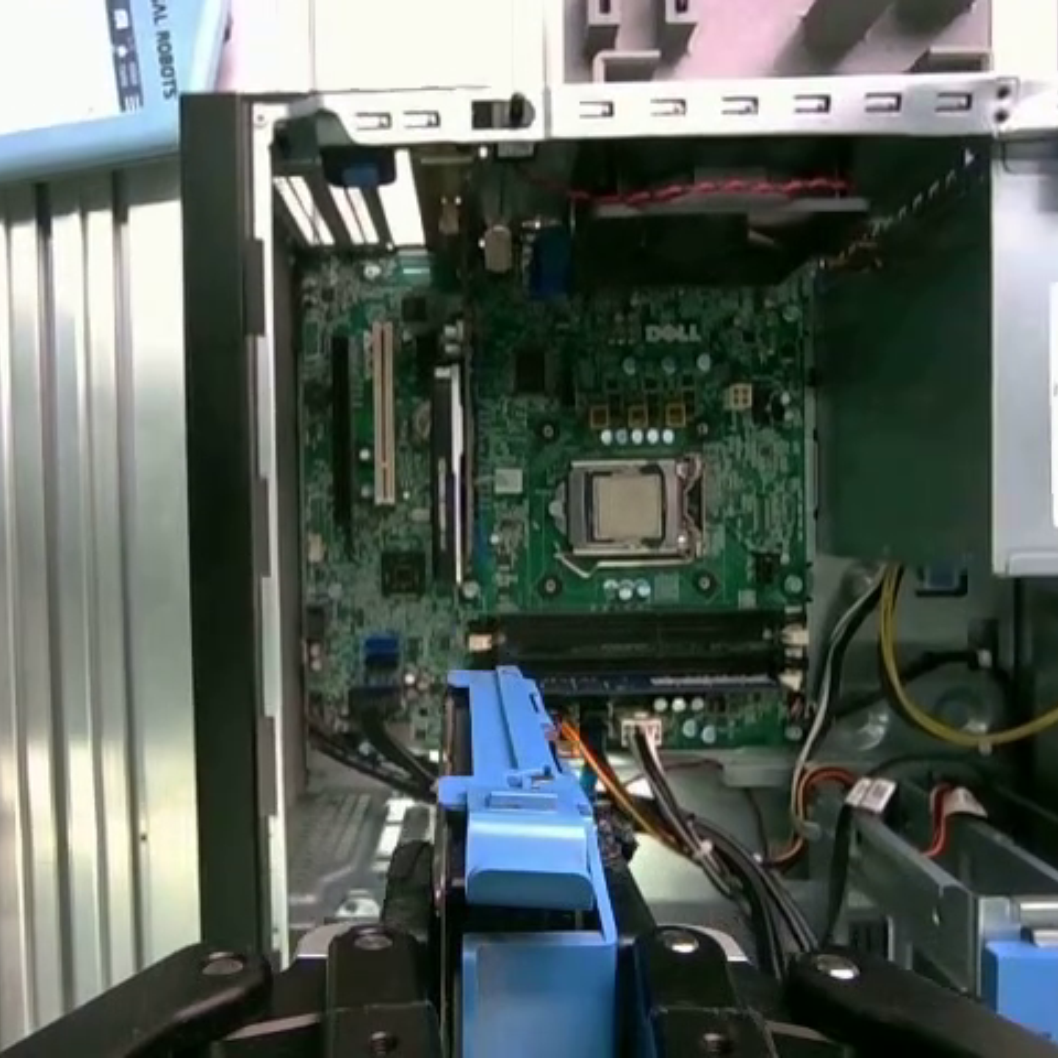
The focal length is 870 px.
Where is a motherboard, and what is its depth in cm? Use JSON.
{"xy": [556, 486], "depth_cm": 42.4}
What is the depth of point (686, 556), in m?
0.421
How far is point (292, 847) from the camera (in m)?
0.356
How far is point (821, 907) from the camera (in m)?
0.377
